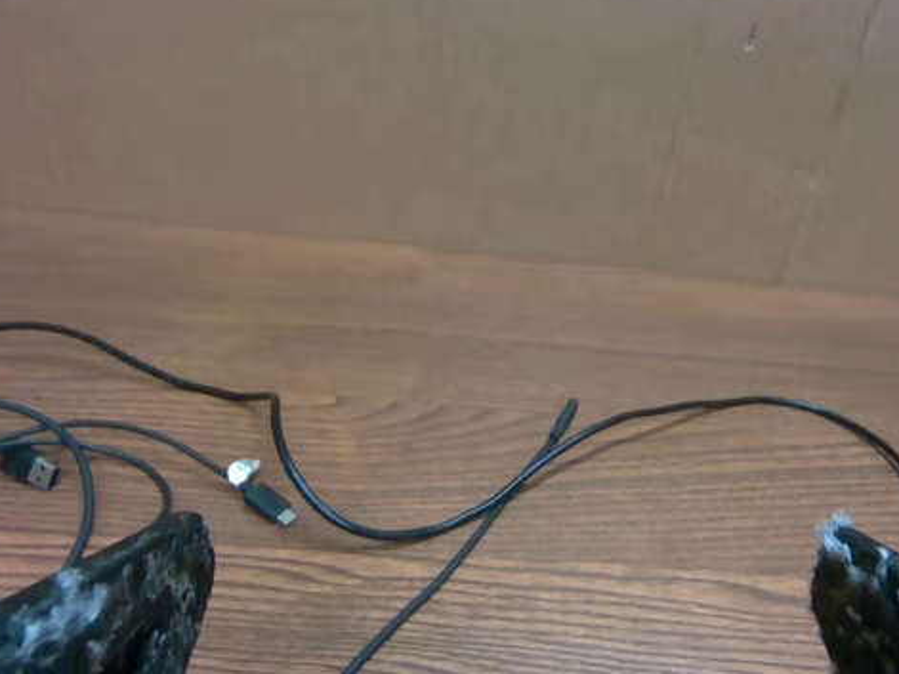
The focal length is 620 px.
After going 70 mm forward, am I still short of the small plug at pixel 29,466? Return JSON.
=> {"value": true}
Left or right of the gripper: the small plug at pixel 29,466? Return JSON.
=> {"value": "left"}
